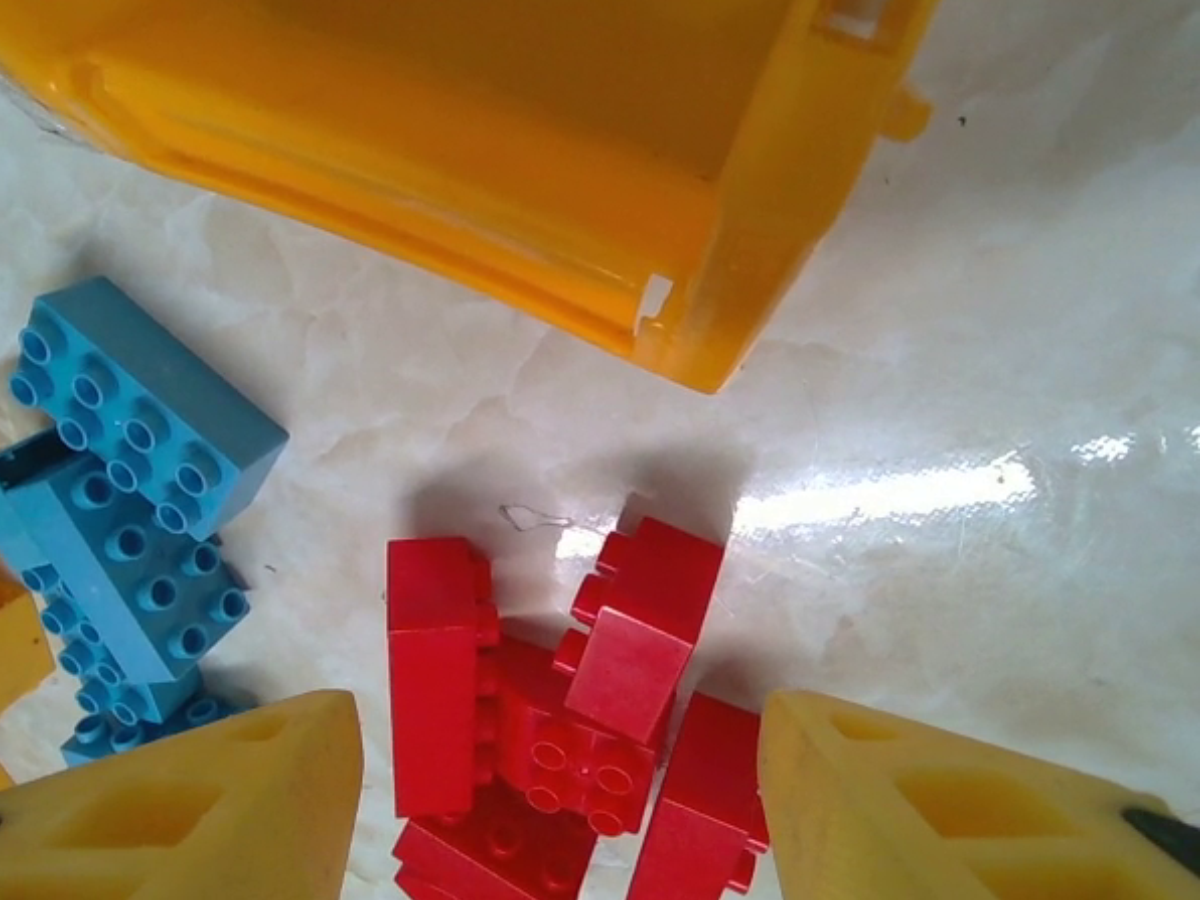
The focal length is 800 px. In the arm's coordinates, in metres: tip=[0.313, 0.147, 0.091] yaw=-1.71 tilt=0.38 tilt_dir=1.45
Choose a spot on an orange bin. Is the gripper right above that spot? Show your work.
Orange bin: at (611, 133)
Where the gripper would land: (706, 438)
Gap right in the image ≈ -0.021 m
Gap up in the image ≈ 0.058 m
Image right, in the arm's axes = (cos(yaw), sin(yaw)) = (cos(-1.71), sin(-1.71)) = (-0.139, -0.990)
Image up, in the arm's axes = (-sin(yaw), cos(yaw)) = (0.990, -0.139)
Move = gap right * image right + gap up * image up = -0.021 * (-0.139, -0.990) + 0.058 * (0.990, -0.139) = (0.060, 0.013) m
Target = tip + move = (0.313, 0.147) + (0.060, 0.013) = (0.373, 0.160) m
Length of the move = sqrt(0.060^2 + 0.013^2) = 0.061 m
Lined up (within 0.02 m)? 0.061 >= 0.02, so no
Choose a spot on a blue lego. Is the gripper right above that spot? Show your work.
Blue lego: at (127, 395)
Where the gripper would land: (706, 438)
Gap right in the image ≈ -0.134 m
Gap up in the image ≈ -0.004 m
Image right, in the arm's axes = (cos(yaw), sin(yaw)) = (cos(-1.71), sin(-1.71)) = (-0.139, -0.990)
Image up, in the arm's axes = (-sin(yaw), cos(yaw)) = (0.990, -0.139)
Move = gap right * image right + gap up * image up = -0.134 * (-0.139, -0.990) + (-0.004) * (0.990, -0.139) = (0.015, 0.133) m
Target = tip + move = (0.313, 0.147) + (0.015, 0.133) = (0.328, 0.280) m
Length of the move = sqrt(0.015^2 + 0.133^2) = 0.134 m
Lined up (within 0.02 m)? 0.134 >= 0.02, so no
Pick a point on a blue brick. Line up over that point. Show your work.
Blue brick: at (160, 592)
Where the gripper would land: (706, 438)
Gap right in the image ≈ -0.138 m
Gap up in the image ≈ -0.061 m
Image right, in the arm's axes = (cos(yaw), sin(yaw)) = (cos(-1.71), sin(-1.71)) = (-0.139, -0.990)
Image up, in the arm's axes = (-sin(yaw), cos(yaw)) = (0.990, -0.139)
Move = gap right * image right + gap up * image up = -0.138 * (-0.139, -0.990) + (-0.061) * (0.990, -0.139) = (-0.041, 0.145) m
Target = tip + move = (0.313, 0.147) + (-0.041, 0.145) = (0.272, 0.292) m
Length of the move = sqrt((-0.041)^2 + 0.145^2) = 0.151 m
Lined up before moving (within 0.02 m)? 0.151 >= 0.02, so no
